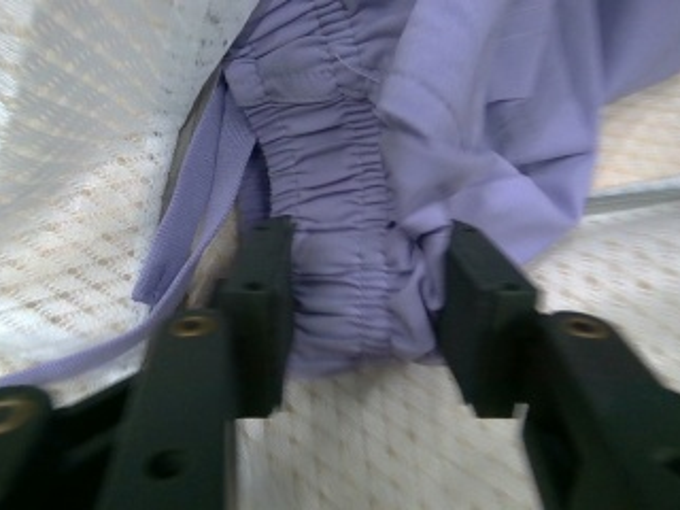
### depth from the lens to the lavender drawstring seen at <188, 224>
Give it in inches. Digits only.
4.3

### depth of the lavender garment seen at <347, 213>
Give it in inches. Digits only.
3.9

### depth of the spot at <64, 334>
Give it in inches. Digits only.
4.6

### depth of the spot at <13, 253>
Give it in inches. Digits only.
4.8

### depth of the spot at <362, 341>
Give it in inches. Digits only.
3.7

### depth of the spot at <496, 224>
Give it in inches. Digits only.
4.1

